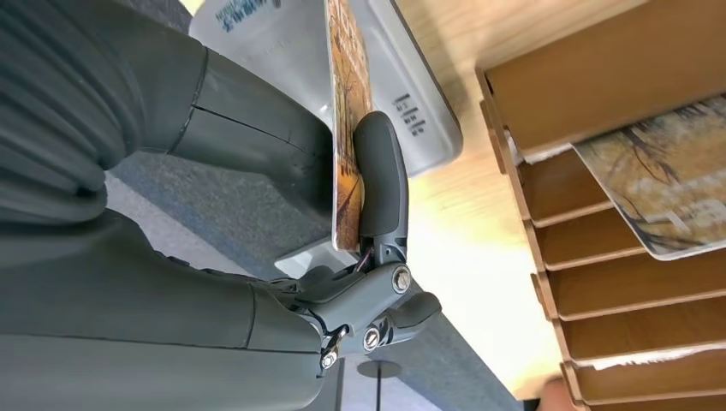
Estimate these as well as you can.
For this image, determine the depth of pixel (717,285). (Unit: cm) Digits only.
13.7
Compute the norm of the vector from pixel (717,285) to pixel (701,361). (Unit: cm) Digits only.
4.3
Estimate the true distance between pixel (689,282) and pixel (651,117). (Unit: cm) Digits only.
6.8
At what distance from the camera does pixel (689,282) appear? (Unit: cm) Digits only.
14.2
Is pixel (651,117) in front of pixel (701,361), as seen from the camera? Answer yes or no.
Yes
